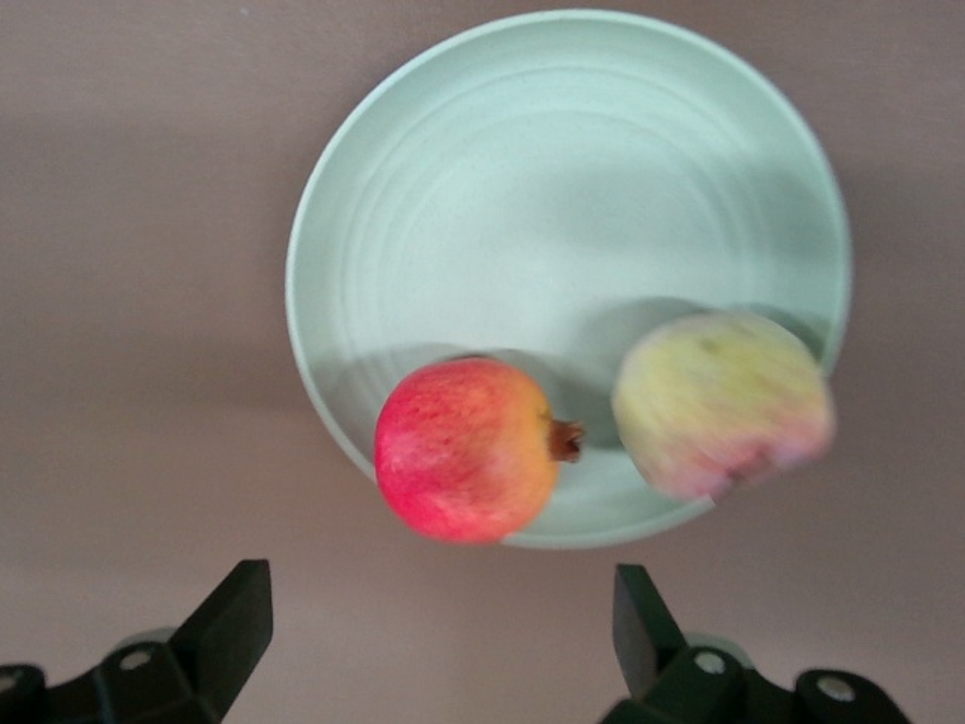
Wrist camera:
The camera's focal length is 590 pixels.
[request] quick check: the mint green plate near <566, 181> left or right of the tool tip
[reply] right
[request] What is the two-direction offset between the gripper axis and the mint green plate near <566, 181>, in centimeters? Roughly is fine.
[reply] right 4 centimeters and up 12 centimeters
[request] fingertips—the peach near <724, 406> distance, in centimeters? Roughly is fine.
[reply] 11 centimeters
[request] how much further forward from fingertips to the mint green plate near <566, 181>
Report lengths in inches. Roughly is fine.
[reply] 3 inches
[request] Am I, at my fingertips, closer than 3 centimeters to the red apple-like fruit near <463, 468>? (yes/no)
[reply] no
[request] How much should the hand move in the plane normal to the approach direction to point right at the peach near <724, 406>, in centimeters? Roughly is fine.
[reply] right 9 centimeters and up 4 centimeters
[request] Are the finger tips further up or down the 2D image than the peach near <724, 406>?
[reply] down
